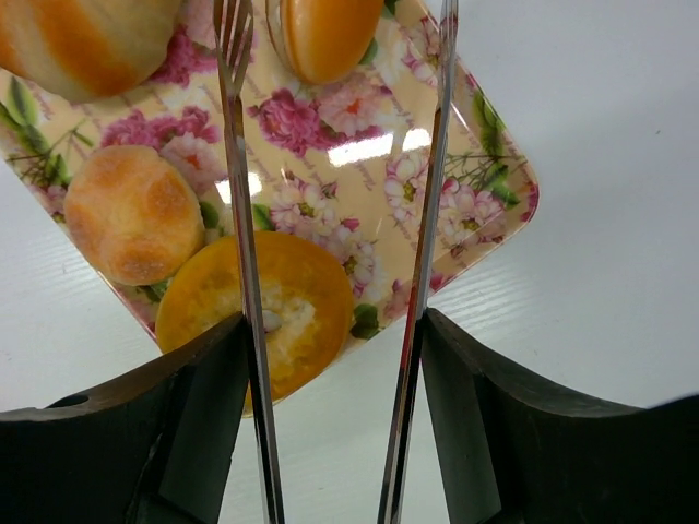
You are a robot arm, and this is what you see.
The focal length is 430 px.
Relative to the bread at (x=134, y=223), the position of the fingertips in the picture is lower.
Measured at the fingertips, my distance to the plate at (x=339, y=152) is 4 in.
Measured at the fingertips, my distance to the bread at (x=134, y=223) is 4 in.
